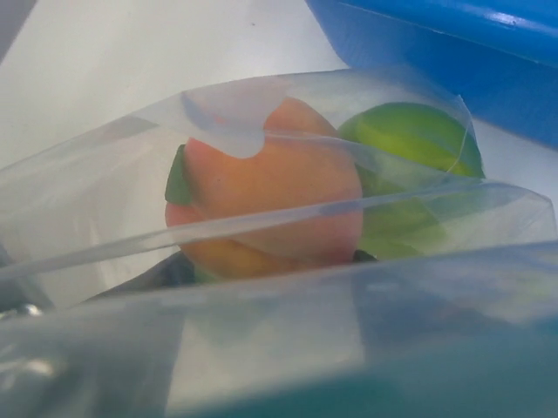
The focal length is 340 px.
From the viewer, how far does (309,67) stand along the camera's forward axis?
0.843 ft

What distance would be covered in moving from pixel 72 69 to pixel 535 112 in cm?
38.7

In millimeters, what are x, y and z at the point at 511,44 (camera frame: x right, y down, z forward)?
(73, -52, 106)

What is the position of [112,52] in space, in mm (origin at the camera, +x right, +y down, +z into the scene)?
(-161, -153, 325)

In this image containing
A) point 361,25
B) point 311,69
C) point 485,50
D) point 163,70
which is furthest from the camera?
point 163,70

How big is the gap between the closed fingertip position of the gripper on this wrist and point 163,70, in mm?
233

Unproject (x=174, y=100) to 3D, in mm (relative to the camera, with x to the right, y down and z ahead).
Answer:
(-88, -94, 288)

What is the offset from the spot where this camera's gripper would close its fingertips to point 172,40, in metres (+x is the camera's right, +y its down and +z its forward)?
(-0.092, -0.174, 0.155)

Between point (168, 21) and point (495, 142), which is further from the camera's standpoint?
point (168, 21)

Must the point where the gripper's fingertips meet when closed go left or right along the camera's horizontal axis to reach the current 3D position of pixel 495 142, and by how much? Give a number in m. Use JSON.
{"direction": "right", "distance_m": 0.138}

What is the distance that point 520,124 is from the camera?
0.606ft

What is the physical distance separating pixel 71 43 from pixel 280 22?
0.227 m

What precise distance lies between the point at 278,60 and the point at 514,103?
0.552ft

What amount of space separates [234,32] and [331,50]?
8.8 cm

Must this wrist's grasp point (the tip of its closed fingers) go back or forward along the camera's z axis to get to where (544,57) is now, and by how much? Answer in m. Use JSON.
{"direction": "back", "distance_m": 0.046}

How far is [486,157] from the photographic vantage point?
210mm

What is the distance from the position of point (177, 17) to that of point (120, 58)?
67mm

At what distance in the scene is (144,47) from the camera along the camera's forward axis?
31.3cm

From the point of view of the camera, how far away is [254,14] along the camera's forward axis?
0.280 meters

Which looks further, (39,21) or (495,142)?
(39,21)

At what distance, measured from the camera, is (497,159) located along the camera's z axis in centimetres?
20.8

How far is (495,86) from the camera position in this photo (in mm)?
155

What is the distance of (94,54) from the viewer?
13.10 inches

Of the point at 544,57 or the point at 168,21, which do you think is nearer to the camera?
the point at 544,57

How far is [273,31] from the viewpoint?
27.2 centimetres

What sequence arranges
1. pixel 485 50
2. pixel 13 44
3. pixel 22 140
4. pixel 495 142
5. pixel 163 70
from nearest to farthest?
pixel 485 50 → pixel 495 142 → pixel 163 70 → pixel 22 140 → pixel 13 44
